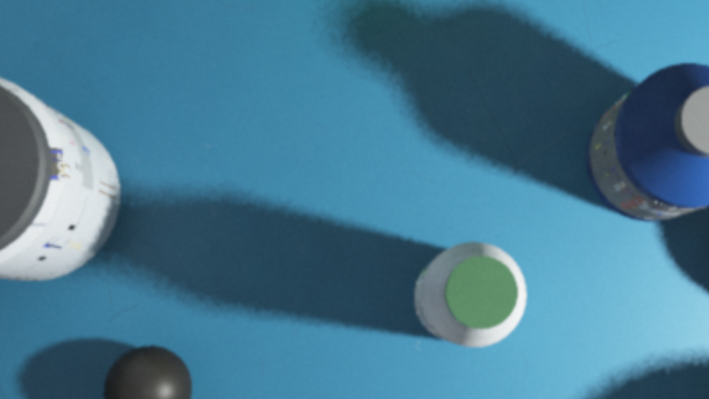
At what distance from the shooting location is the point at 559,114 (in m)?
0.68

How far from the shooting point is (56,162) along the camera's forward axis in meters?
0.55

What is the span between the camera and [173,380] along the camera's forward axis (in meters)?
0.63

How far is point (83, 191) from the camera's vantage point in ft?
1.92

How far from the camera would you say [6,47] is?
26.84 inches

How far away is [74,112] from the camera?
26.70 inches

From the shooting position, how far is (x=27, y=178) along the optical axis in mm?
528
